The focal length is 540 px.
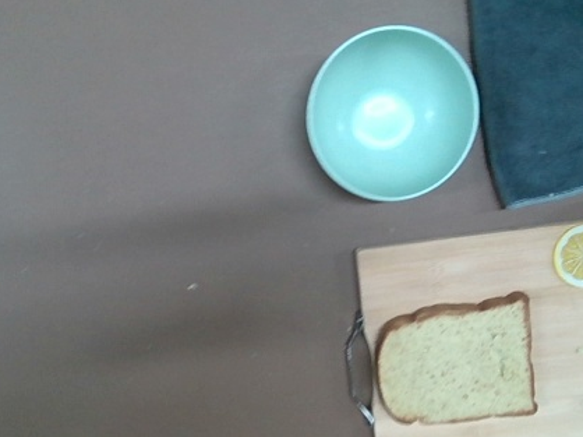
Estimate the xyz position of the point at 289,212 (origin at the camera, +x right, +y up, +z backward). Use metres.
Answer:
(-0.002, 0.004, -0.493)

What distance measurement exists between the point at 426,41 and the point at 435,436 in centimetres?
36.1

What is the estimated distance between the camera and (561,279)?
0.49m

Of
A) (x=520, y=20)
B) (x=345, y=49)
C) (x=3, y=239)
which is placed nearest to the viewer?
(x=345, y=49)

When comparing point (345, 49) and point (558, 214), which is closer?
point (345, 49)

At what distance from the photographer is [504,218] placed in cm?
49.4

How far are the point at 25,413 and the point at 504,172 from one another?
51.2 centimetres

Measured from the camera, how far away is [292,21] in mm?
472

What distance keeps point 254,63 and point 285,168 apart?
0.306 feet

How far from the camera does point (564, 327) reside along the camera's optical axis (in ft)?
1.63

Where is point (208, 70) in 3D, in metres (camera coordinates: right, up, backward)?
(-0.072, 0.127, -0.477)

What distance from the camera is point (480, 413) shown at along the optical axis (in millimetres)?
495

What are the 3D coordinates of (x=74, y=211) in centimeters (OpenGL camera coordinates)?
(-19.9, 0.6, -49.3)

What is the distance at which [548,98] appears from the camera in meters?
0.48

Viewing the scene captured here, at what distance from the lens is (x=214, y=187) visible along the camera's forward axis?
0.49 metres

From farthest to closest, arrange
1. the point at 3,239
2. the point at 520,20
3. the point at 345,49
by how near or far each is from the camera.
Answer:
the point at 3,239 → the point at 520,20 → the point at 345,49

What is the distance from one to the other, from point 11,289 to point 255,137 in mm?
272

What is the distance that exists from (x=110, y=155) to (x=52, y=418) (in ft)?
0.88

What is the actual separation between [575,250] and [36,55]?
50.6 centimetres

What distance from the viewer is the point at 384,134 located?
472 millimetres

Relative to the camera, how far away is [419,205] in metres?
0.49

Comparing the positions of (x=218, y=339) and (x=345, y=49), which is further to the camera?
(x=218, y=339)

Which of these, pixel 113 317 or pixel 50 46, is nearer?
pixel 50 46
